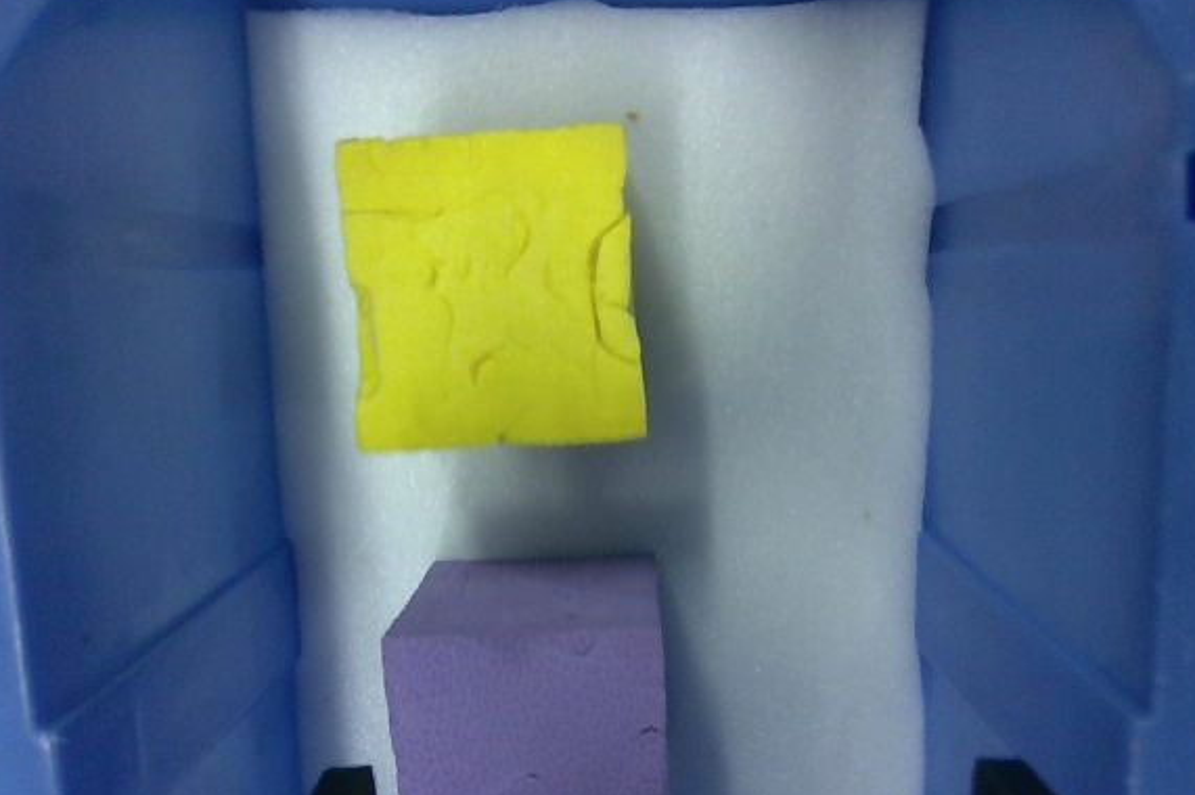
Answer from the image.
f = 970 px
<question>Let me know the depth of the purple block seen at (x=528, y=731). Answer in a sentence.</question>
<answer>It's roughly 0.20 m from the lens.</answer>
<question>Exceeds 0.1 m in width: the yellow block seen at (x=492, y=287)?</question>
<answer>no</answer>
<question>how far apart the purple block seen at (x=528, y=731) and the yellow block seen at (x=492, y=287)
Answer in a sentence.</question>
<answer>The distance is about 0.09 m.</answer>
